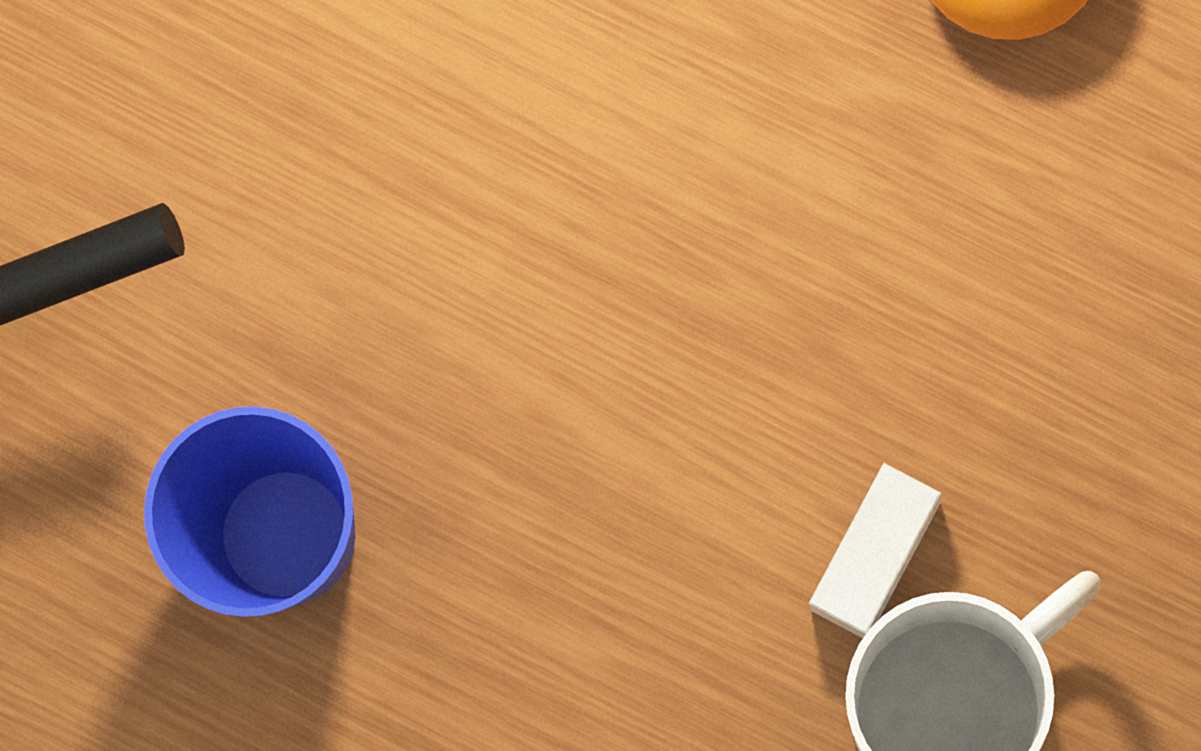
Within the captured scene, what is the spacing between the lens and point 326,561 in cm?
170.0

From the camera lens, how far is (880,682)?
1.68 m

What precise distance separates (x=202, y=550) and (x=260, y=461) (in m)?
0.04

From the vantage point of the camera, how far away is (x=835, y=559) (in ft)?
5.42

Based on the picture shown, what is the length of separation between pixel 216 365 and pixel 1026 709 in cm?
35.5

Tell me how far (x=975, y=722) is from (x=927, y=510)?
0.295 ft

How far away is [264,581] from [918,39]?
0.34 meters

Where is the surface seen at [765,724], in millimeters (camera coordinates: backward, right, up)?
(-1682, 65, -139)

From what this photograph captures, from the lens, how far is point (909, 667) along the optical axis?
5.502 feet

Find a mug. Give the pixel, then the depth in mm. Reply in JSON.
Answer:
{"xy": [959, 673], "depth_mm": 1675}

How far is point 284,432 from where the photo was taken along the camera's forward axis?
1.63m

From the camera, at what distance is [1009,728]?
1.67 metres

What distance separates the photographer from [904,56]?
1714mm

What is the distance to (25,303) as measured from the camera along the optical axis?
1.61 metres

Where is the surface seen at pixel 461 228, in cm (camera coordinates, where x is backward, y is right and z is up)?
(-171.8, -5.7, 6.0)

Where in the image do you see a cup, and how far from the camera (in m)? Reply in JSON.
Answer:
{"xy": [250, 513], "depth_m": 1.705}
